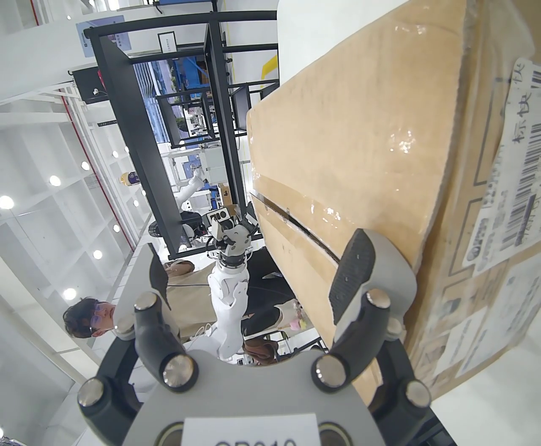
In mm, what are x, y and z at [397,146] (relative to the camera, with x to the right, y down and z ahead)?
(48, -28, 72)

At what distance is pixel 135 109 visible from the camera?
71.8 centimetres

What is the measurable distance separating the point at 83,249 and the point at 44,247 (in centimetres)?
75.3

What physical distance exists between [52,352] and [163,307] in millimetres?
4156

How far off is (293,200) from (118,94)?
29.32 inches

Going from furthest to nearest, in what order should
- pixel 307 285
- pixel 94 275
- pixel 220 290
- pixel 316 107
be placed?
pixel 94 275
pixel 220 290
pixel 307 285
pixel 316 107

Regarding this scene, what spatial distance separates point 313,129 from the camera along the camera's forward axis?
0.13m

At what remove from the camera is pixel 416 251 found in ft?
0.25

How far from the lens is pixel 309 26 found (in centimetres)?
36.0

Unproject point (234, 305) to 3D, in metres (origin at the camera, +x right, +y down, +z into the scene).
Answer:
(-0.085, 0.228, 0.561)

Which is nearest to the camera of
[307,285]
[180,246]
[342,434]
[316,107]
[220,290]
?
[342,434]

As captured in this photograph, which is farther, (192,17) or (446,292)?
(192,17)

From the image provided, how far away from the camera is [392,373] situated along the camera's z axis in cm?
6.8

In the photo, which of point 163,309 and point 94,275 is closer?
point 163,309

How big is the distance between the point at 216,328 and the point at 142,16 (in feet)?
13.80

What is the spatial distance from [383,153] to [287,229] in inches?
5.82

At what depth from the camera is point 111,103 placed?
1.956 ft

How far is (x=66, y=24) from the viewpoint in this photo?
2395 millimetres

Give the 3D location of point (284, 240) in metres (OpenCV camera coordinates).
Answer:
(0.021, 0.022, 0.244)

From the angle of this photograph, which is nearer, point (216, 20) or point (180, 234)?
point (216, 20)

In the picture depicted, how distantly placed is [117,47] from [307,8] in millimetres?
690

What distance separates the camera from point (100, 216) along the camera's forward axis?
4.32 metres

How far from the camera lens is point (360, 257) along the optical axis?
0.292ft
